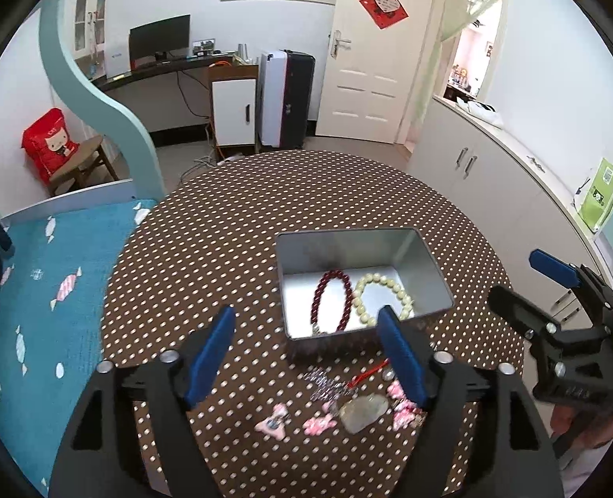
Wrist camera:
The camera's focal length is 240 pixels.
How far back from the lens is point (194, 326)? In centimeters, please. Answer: 20.6
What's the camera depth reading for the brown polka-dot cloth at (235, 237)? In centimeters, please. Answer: 28.4
